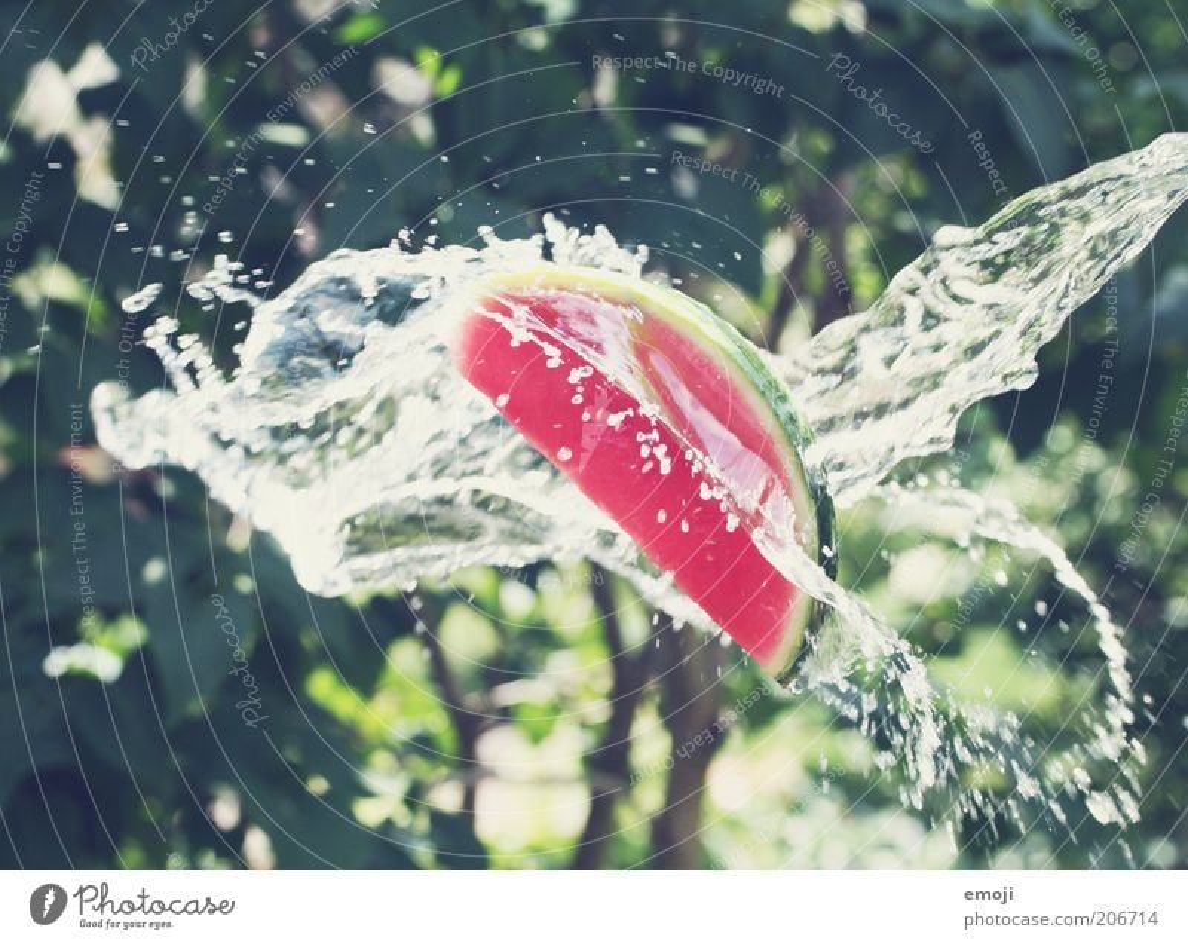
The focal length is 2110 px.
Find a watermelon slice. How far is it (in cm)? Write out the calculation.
Pixel: (661, 435)
Opposite edges: (510, 275), (818, 614)
Span in pixels = √((818 − 510)² + (614 − 275)²) = 458 px
Real span ≈ 22.0 cm
Distance = focal length × real span ÷ span in pixels = 2110 × 22.0 ÷ 458 = 101.4 cm
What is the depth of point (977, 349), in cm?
104.3
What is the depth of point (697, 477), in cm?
101.5
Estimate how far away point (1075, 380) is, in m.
1.053
